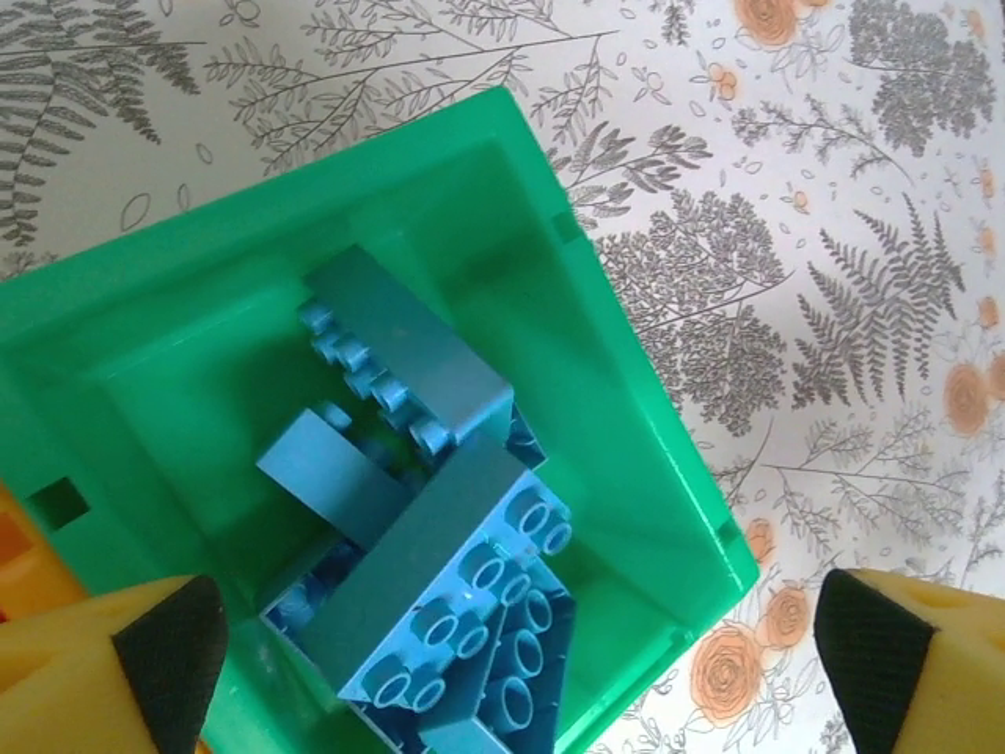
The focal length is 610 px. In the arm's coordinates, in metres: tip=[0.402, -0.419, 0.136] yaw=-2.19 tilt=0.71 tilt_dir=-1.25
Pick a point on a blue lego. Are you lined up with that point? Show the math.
Blue lego: at (431, 385)
Going straight down, the gripper lands at: (404, 543)
Error right in the picture: about 0.007 m
Error up in the picture: about 0.039 m
Picture right, in the arm's axes = (cos(yaw), sin(yaw)) = (cos(-2.19), sin(-2.19)) = (-0.580, -0.814)
Picture up, in the arm's axes = (-sin(yaw), cos(yaw)) = (0.814, -0.580)
Move = error right * picture right + error up * picture up = 0.007 * (-0.580, -0.814) + 0.039 * (0.814, -0.580) = (0.028, -0.028) m
New position = tip + move = (0.402, -0.419) + (0.028, -0.028) = (0.430, -0.447) m
Distance to move = sqrt(0.028^2 + (-0.028)^2) = 0.040 m
Lined up (within 0.02 m)? 0.040 >= 0.02, so no
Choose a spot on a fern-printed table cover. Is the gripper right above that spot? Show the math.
Fern-printed table cover: at (779, 168)
Going straight down, the gripper lands at: (404, 543)
Error right in the picture: about 0.193 m
Error up in the picture: about 0.150 m
Picture right, in the arm's axes = (cos(yaw), sin(yaw)) = (cos(-2.19), sin(-2.19)) = (-0.580, -0.814)
Picture up, in the arm's axes = (-sin(yaw), cos(yaw)) = (0.814, -0.580)
Move = error right * picture right + error up * picture up = 0.193 * (-0.580, -0.814) + 0.150 * (0.814, -0.580) = (0.010, -0.244) m
New position = tip + move = (0.402, -0.419) + (0.010, -0.244) = (0.412, -0.663) m
Distance to move = sqrt(0.010^2 + (-0.244)^2) = 0.244 m
Lined up (within 0.02 m)? 0.244 >= 0.02, so no
